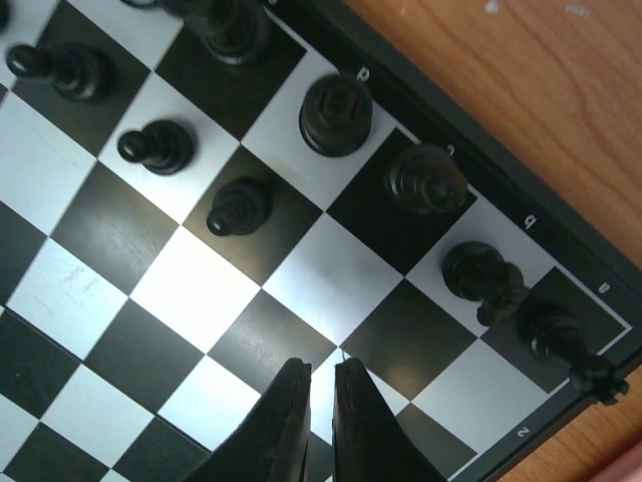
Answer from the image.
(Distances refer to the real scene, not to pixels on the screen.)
the spot at pixel (x=589, y=171)–the spot at pixel (x=547, y=400) distance: 7.5 cm.
camera depth of the spot at pixel (x=586, y=90): 11.9 cm.
range to the spot at pixel (x=68, y=282): 12.8 cm.
depth reading for the spot at pixel (x=506, y=31): 11.6 cm.
the spot at pixel (x=554, y=19) distance to camera: 11.5 cm.
the spot at pixel (x=506, y=31) → the spot at pixel (x=105, y=250) length: 14.0 cm.
